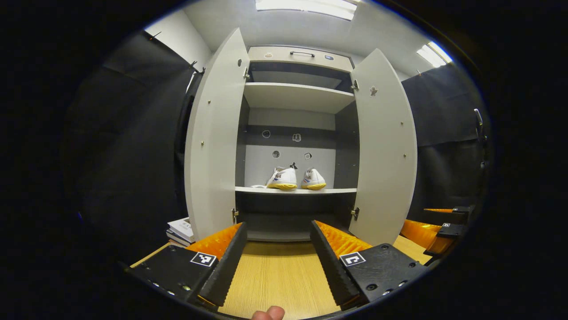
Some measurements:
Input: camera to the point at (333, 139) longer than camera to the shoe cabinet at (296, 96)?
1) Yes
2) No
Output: 1
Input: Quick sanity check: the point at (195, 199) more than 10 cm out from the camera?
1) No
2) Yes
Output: 2
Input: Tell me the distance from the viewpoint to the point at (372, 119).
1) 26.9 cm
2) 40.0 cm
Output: 2
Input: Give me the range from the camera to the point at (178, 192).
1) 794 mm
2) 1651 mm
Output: 1
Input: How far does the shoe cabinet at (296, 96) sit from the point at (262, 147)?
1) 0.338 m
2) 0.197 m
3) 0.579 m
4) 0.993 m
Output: 1
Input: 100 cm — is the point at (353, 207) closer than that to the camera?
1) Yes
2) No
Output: 1
